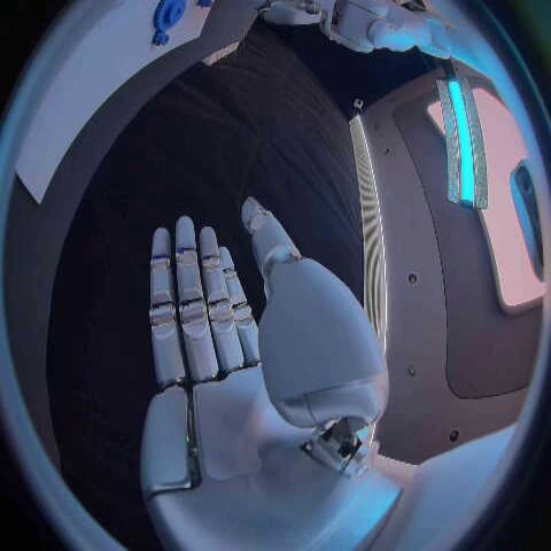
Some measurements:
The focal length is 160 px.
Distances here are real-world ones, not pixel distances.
<question>Tell me how far it is between the spot at column 367, row 149 and the spot at column 378, row 173. Reply in plain English.</question>
<answer>I'd say 0.49m.</answer>
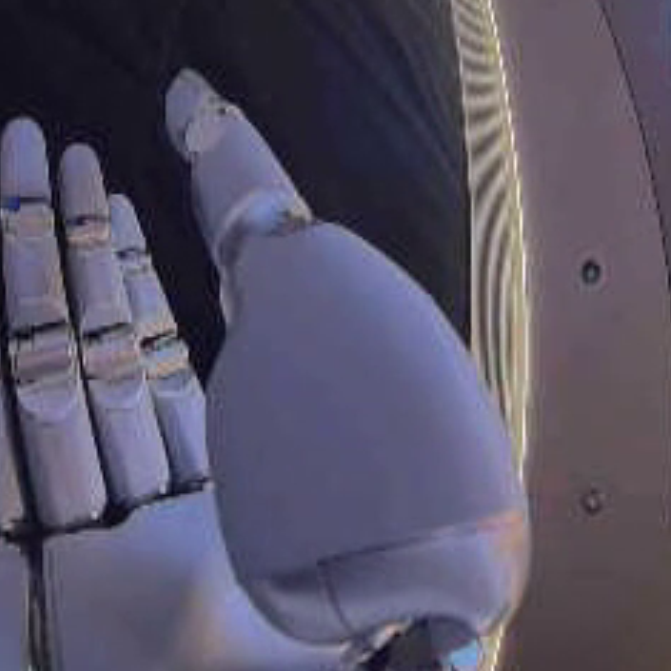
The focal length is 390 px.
<question>Tell me how far it is between the spot at column 583, row 318 and the spot at column 563, row 272. Reply in plain English.</question>
<answer>I'd say 0.16m.</answer>
